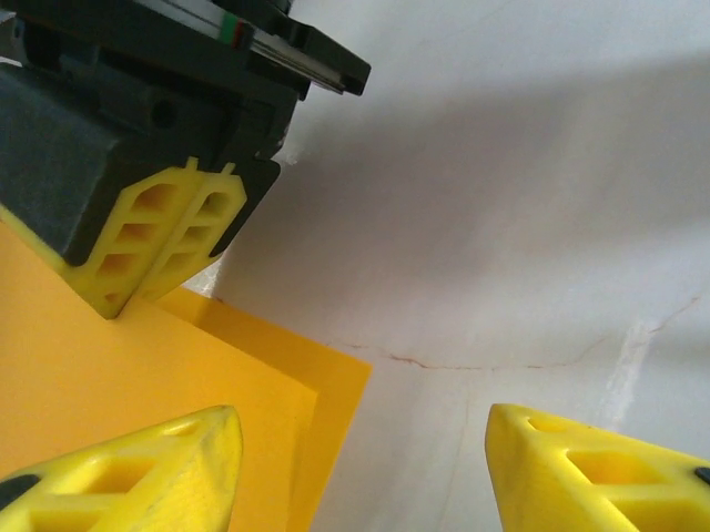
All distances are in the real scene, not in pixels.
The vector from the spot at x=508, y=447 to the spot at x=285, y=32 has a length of 106 millimeters.
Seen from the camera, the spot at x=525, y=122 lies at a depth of 183 millimeters.
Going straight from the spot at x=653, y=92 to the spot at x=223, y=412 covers 205 millimeters.
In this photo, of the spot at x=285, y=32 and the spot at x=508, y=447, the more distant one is the spot at x=285, y=32.
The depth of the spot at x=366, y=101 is 197 millimeters.
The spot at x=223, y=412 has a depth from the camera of 86 millimeters.
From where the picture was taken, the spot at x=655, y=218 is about 162 millimeters away.
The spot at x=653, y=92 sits 180 millimeters from the camera.
